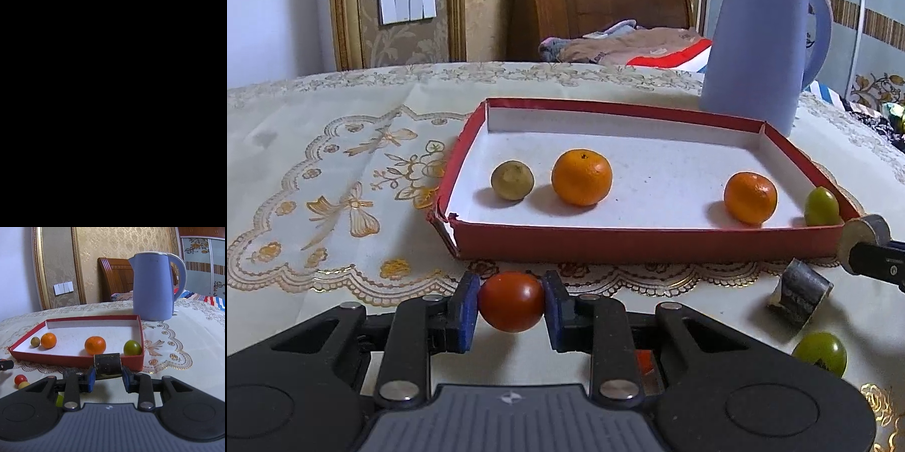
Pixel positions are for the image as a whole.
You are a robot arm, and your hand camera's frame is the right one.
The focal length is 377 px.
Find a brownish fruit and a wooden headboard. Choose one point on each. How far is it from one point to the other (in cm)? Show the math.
Brownish fruit: pixel (513, 180), depth ≈ 25.7 cm
Wooden headboard: pixel (594, 2), depth ≈ 137.2 cm
Difference in the image plane ≈ 83.3 cm
Depth difference = 137.2 - 25.7 = 111.5 cm
Distance = sqrt(difference in the image plane^2 + depth difference^2) = sqrt(83.3^2 + 111.5^2) = 139.2 cm
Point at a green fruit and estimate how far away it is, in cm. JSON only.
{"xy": [820, 206], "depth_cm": 22.4}
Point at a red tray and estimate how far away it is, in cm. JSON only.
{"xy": [639, 245], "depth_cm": 20.0}
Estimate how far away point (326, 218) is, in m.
0.25
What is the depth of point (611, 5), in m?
1.47
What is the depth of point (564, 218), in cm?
25.3
